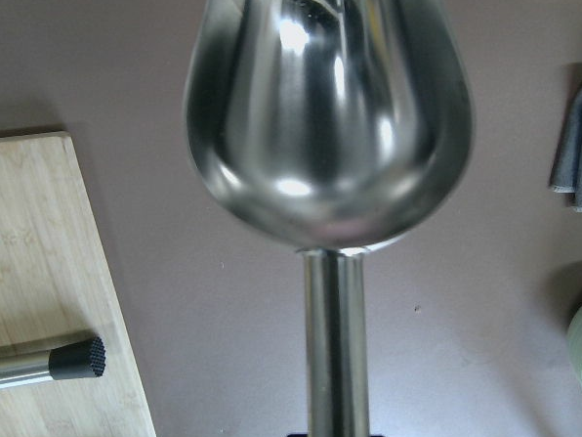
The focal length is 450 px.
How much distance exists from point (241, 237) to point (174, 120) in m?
0.110

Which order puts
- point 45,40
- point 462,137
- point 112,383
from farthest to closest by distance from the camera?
point 112,383 > point 45,40 > point 462,137

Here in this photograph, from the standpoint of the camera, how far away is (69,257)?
0.353 metres

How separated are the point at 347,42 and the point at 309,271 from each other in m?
0.056

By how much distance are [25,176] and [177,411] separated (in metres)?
0.262

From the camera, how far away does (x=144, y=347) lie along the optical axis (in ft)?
1.353

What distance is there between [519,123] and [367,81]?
0.328m

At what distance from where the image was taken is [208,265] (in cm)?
39.1

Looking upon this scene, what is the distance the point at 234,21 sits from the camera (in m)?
0.114

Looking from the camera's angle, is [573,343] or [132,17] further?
[573,343]

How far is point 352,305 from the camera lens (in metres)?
0.107

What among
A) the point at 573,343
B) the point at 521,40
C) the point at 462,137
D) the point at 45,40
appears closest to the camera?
the point at 462,137

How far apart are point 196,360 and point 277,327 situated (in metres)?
0.082

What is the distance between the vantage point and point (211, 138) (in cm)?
12.0

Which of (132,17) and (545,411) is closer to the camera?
(132,17)

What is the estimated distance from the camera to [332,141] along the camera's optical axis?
0.109 m

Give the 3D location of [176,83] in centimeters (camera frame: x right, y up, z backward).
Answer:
(-8.4, 9.9, -33.1)

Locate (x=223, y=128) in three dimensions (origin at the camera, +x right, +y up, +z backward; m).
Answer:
(-0.018, 0.023, -0.117)

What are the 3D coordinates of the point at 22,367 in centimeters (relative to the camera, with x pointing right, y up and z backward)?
(-21.1, -11.7, -35.8)

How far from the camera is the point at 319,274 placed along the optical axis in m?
0.110

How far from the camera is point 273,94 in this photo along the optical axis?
0.109 metres

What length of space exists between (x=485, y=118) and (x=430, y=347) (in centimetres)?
23.4

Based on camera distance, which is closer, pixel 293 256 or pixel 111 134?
pixel 111 134
